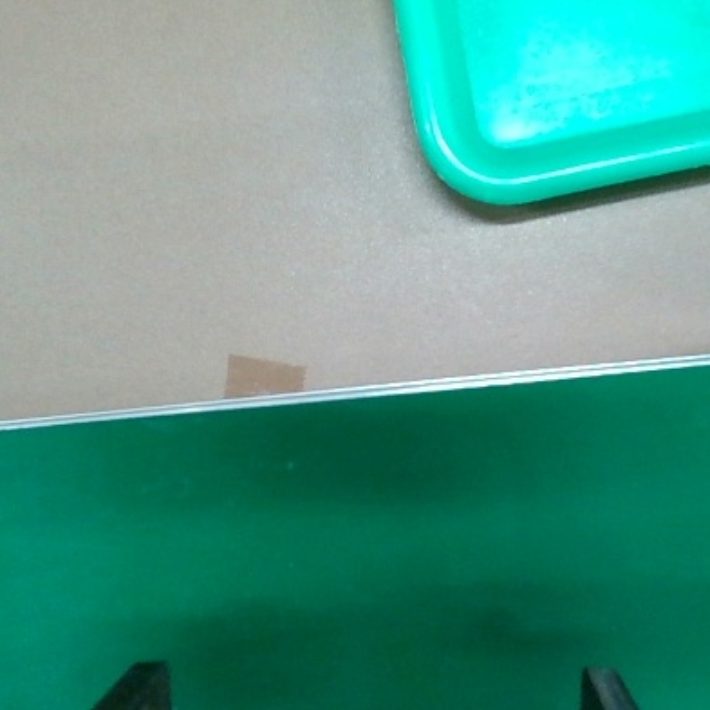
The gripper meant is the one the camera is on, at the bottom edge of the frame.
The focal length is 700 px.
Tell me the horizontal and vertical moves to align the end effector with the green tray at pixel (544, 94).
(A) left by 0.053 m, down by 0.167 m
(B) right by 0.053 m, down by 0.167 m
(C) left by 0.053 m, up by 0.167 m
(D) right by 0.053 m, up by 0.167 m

D

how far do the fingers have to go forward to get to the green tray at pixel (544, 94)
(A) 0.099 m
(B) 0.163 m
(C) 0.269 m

A

